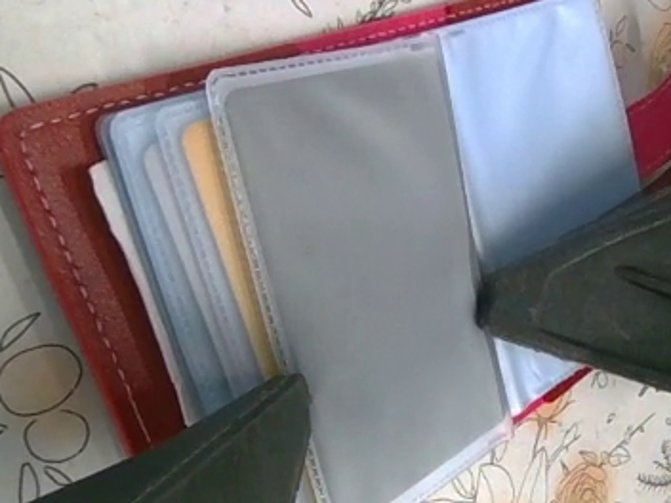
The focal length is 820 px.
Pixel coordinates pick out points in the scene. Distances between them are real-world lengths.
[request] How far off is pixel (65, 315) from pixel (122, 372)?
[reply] 0.5 inches.
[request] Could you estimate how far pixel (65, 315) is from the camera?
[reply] 5.7 inches.
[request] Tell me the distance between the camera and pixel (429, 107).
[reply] 6.9 inches.
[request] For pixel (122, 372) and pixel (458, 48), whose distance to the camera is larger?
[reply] Pixel (458, 48).
